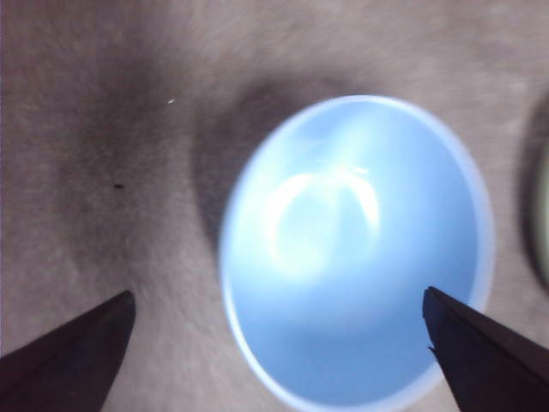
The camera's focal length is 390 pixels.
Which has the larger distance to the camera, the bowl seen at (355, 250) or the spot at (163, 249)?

The bowl seen at (355, 250)

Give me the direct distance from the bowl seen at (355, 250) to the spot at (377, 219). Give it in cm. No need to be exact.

~2 cm

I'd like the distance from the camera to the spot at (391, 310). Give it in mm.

~217 mm

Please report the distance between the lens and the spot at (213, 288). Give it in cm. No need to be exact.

~20 cm

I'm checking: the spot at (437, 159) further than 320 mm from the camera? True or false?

False

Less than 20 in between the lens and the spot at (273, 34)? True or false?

True

